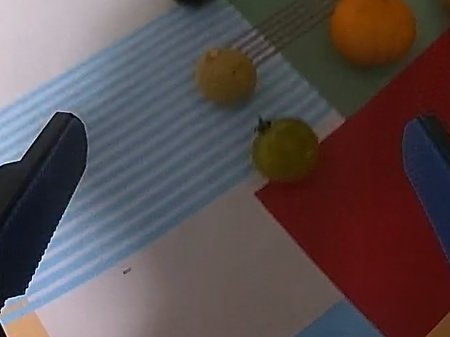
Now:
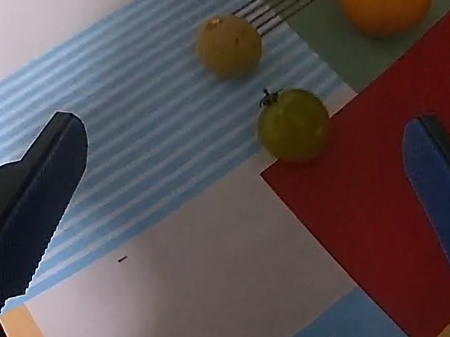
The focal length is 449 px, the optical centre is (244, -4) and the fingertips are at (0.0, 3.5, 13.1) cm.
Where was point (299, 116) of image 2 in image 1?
[290, 141]
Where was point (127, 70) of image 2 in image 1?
[129, 96]
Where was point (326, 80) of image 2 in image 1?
[316, 108]
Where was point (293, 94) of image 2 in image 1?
[284, 123]
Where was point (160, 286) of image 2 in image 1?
[161, 296]
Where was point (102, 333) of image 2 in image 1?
out of view
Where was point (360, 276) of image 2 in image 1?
[347, 289]
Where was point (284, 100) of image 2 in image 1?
[276, 128]
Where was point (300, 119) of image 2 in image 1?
[291, 144]
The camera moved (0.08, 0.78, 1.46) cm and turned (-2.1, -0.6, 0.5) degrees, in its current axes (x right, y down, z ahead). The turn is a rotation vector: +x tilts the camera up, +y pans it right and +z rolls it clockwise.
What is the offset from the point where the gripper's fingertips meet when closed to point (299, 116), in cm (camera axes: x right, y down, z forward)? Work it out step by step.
Same point in image 1: (290, 141)
Lens distortion: small
With the camera's turn undone = (290, 141) rotated by (2.1, 0.6, -0.5) degrees = (295, 123)
Parallax in y = 123 - 116 = 7 px, too small to triangulate
Depth by eye ≈ 16.1 cm
Right of the camera = (x - centre x) · depth / focal length = (299 - 244) · 16.1 / 449 = 2.0 cm
Down from the camera = (y - centre y) · depth / focal length = (116 - (-4)) · 16.1 / 449 = 4.3 cm
From the fingertips = (right, down, depth) - fingertips = (2.0, 4.3, 16.1) - (0.0, 3.5, 13.1) = (2.0, 0.8, 3.0) cm
Between the fingers? no
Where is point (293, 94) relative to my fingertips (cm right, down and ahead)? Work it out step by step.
Same point in image 1: (284, 123)
Lens distortion: too large to triangulate
Depth by eye ≈ 16.8 cm
Right of the camera = (x - centre x) · depth / focal length = (293 - 244) · 16.8 / 449 = 1.8 cm
Down from the camera = (y - centre y) · depth / focal length = (94 - (-4)) · 16.8 / 449 = 3.7 cm
From the fingertips = (right, down, depth) - fingertips = (1.8, 3.7, 16.8) - (0.0, 3.5, 13.1) = (1.8, 0.2, 3.7) cm
Between the fingers? no
